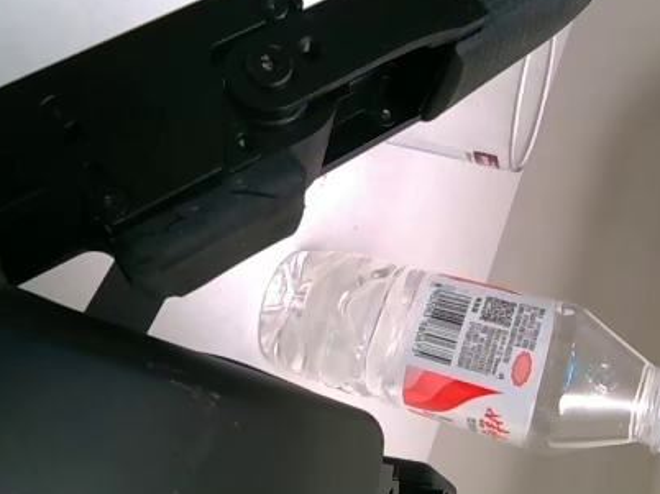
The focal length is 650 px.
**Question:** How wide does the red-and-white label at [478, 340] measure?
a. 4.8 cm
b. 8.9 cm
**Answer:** a

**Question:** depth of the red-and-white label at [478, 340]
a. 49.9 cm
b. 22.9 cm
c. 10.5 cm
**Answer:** b

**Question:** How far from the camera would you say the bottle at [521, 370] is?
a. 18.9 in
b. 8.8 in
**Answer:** b

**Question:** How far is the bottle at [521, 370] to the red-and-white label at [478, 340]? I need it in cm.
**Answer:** 1.8 cm

